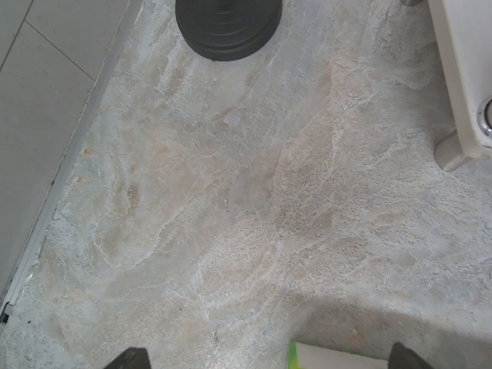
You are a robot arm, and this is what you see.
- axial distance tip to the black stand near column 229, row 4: 0.25m
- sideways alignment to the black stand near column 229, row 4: 0.04m to the left
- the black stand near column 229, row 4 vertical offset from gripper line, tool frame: 0.14m up
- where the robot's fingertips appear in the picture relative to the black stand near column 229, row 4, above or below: below
